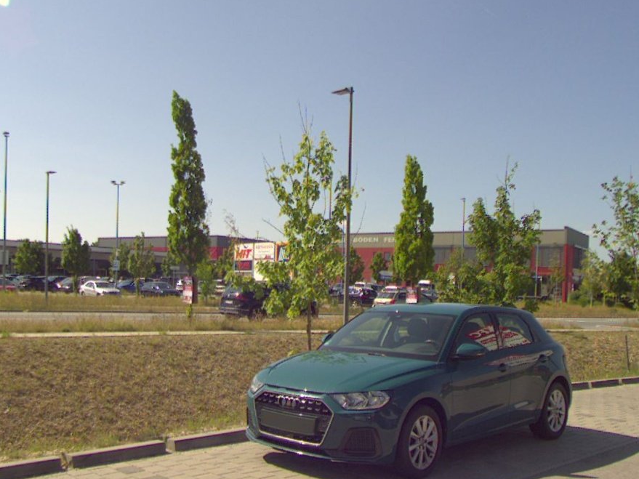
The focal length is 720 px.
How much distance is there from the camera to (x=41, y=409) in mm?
12218

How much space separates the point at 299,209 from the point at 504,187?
7.04 metres

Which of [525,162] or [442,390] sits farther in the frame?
[525,162]

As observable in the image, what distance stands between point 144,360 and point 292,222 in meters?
4.50

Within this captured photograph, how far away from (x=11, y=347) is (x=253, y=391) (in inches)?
358

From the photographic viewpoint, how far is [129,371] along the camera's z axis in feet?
48.1

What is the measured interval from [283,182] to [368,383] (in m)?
9.24

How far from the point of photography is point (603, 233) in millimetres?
25055

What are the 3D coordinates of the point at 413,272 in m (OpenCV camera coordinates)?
(3.71, 1.33, 29.93)

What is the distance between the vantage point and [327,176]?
14.5m

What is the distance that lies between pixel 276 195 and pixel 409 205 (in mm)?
16633

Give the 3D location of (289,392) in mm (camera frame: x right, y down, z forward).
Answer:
(-263, 1277, 6188)

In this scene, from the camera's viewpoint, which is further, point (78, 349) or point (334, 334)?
point (78, 349)

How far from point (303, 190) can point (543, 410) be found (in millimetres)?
8169

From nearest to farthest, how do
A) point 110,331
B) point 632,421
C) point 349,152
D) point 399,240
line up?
point 632,421
point 110,331
point 349,152
point 399,240

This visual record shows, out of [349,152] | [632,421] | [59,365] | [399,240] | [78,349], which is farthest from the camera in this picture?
[399,240]

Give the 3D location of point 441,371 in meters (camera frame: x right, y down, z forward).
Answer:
(1.04, 1.10, 6.36)

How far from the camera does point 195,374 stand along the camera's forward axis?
619 inches

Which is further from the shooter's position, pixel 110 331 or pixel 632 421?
pixel 110 331

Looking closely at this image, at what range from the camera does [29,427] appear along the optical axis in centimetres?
1164

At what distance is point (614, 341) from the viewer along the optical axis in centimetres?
2768

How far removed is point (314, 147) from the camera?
14.6 metres

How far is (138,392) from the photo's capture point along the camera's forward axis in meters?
14.1
